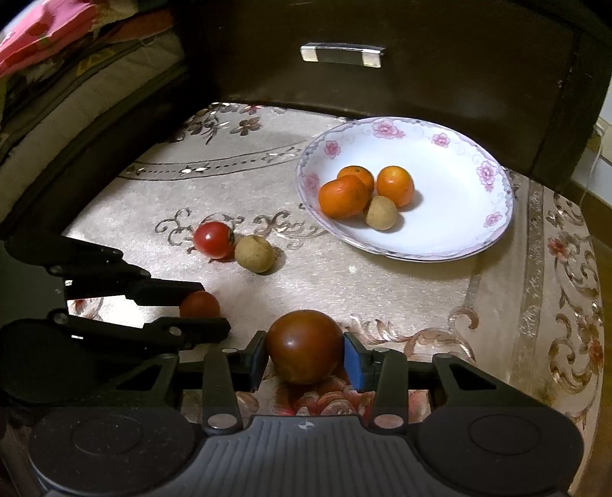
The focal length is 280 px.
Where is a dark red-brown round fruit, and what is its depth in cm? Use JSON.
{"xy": [305, 342], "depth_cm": 12.1}
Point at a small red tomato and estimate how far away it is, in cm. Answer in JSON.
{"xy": [213, 239], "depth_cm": 20.4}
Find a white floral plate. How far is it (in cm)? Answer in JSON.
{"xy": [459, 211], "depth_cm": 20.6}
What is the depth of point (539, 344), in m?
0.143
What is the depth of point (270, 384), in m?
0.162
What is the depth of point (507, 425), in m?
0.046
